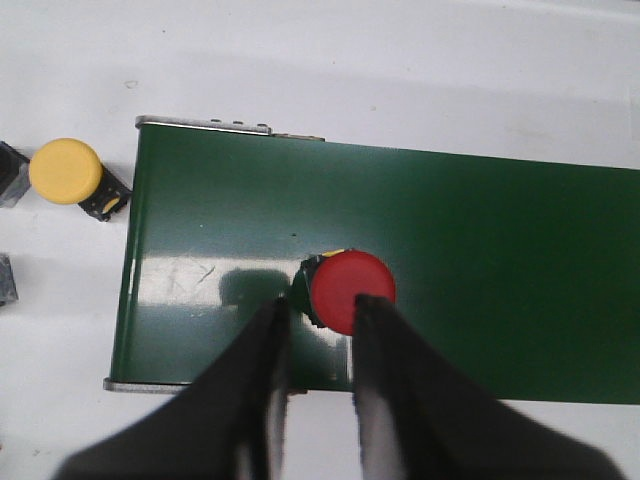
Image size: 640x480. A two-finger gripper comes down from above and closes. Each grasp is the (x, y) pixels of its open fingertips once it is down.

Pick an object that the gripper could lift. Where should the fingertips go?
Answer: [[56, 223], [110, 140]]

